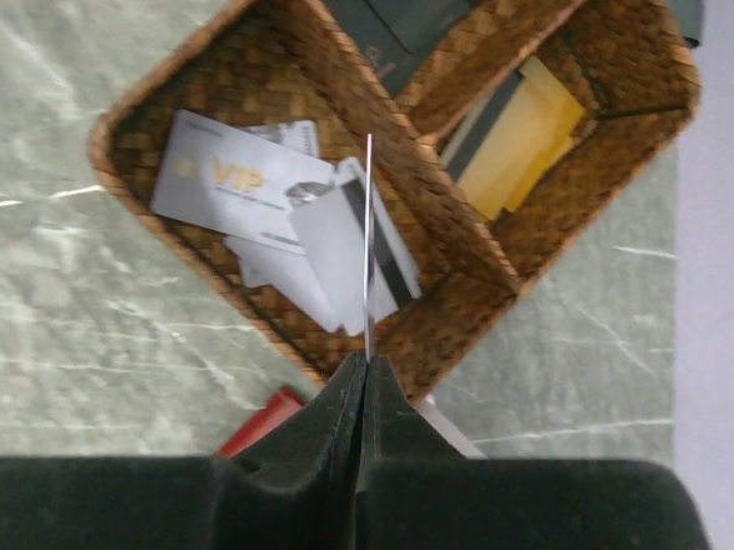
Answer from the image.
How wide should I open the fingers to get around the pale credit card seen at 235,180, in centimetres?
5.3 centimetres
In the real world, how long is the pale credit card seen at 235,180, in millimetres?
76 millimetres
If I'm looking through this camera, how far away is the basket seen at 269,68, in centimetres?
28.6 centimetres
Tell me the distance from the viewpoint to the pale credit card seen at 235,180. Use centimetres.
28.7 centimetres
